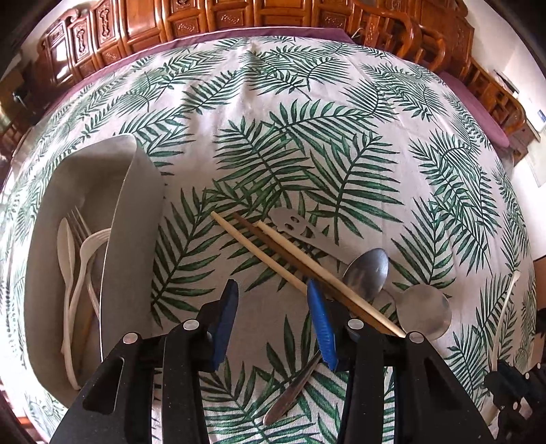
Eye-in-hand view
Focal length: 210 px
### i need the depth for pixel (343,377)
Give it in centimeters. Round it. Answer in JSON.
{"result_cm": 11}

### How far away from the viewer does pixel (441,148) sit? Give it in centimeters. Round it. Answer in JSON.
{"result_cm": 19}

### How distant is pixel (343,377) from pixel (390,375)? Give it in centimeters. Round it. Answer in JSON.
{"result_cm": 4}

